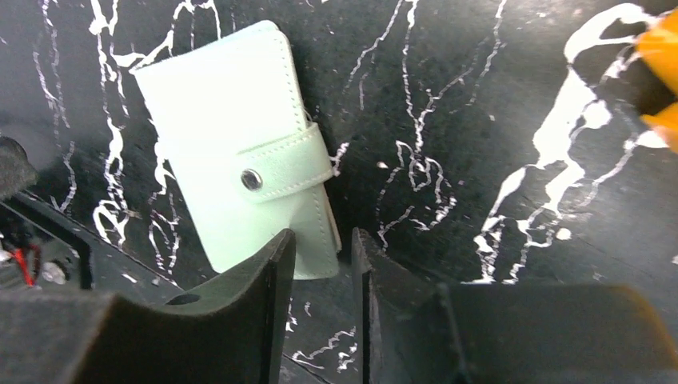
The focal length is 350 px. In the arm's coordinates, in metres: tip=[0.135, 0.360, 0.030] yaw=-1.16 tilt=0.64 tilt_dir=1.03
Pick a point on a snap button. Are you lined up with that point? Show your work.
Snap button: pixel (250, 178)
Spot straight below the gripper: (322, 235)
Offset right in the image ≈ -0.029 m
Offset up in the image ≈ 0.026 m
Image right, in the arm's axes = (cos(yaw), sin(yaw)) = (cos(-1.16), sin(-1.16)) = (0.399, -0.917)
Image up, in the arm's axes = (-sin(yaw), cos(yaw)) = (0.917, 0.399)
Move = offset right × image right + offset up × image up = -0.029 × (0.399, -0.917) + 0.026 × (0.917, 0.399) = (0.012, 0.037) m
Goal = tip + move = (0.135, 0.360) + (0.012, 0.037) = (0.147, 0.397) m
Distance to move = √(0.012² + 0.037²) = 0.039 m
Lined up (within 0.02 m)? 0.039 ≥ 0.02, so no
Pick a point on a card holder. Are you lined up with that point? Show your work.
Card holder: pixel (248, 156)
Spot straight below the gripper: (322, 235)
Offset right in the image ≈ -0.028 m
Offset up in the image ≈ 0.035 m
Image right, in the arm's axes = (cos(yaw), sin(yaw)) = (cos(-1.16), sin(-1.16)) = (0.399, -0.917)
Image up, in the arm's axes = (-sin(yaw), cos(yaw)) = (0.917, 0.399)
Move = offset right × image right + offset up × image up = -0.028 × (0.399, -0.917) + 0.035 × (0.917, 0.399) = (0.021, 0.040) m
Goal = tip + move = (0.135, 0.360) + (0.021, 0.040) = (0.156, 0.400) m
Distance to move = √(0.021² + 0.040²) = 0.045 m
Lined up (within 0.02 m)? 0.045 ≥ 0.02, so no
